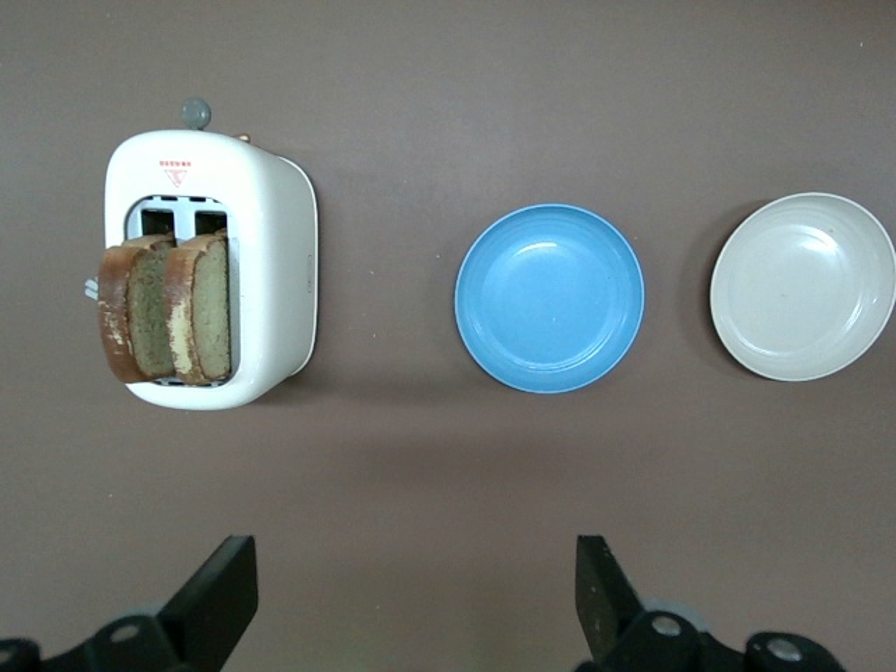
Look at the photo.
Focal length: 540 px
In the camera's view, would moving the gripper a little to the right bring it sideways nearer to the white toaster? no
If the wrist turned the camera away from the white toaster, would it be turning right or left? right
